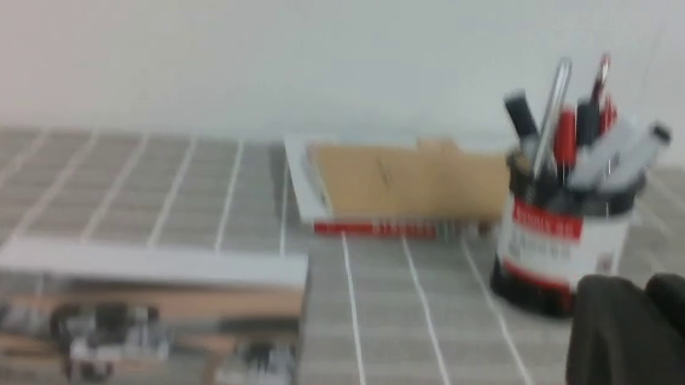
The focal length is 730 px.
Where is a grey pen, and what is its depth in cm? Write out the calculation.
Position in the image: (563, 68)
Endpoints: (538, 176), (566, 58)
Apparent span = sqrt((566 - 538)^2 + (176 - 58)^2) = 121 px
Real span: about 8.3 cm
Distance from the camera = focal length * real span / apparent span = 730 * 8.3 / 121 = 50.1 cm
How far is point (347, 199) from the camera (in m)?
0.581
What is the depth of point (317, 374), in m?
0.411
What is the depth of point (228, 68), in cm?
74.8
